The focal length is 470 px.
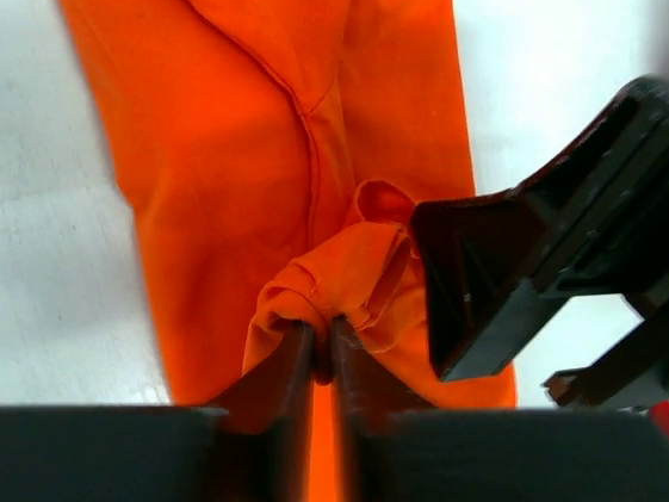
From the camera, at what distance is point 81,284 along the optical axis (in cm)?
17.9

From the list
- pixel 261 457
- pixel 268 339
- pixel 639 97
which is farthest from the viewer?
pixel 268 339

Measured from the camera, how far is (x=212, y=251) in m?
0.196

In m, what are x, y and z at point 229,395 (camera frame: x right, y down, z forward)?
(-0.019, 0.026, 0.082)

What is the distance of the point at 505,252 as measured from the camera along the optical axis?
157mm

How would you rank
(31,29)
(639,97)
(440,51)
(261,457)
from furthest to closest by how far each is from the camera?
(440,51)
(31,29)
(639,97)
(261,457)

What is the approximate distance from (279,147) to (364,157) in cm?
4.8

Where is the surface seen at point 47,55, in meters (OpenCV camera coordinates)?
(-0.107, -0.072, 0.171)

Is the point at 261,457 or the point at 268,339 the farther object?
the point at 268,339

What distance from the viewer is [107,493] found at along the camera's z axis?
0.093 ft

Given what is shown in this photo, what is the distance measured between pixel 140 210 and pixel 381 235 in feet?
0.316

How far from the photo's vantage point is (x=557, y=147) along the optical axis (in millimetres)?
305

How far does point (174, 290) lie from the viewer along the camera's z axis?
190 millimetres

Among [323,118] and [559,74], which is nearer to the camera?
[323,118]

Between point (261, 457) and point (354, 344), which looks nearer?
point (261, 457)

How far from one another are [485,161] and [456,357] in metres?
0.155

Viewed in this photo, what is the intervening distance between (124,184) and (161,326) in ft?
0.194

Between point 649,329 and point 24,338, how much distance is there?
202 mm

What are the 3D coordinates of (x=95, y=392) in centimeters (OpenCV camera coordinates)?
(-9.8, 5.8, 18.3)

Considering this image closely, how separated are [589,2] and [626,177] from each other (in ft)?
0.886

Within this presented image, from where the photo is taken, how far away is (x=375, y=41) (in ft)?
0.750

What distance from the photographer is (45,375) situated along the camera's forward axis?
0.573 ft

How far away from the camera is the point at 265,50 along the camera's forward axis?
189 millimetres
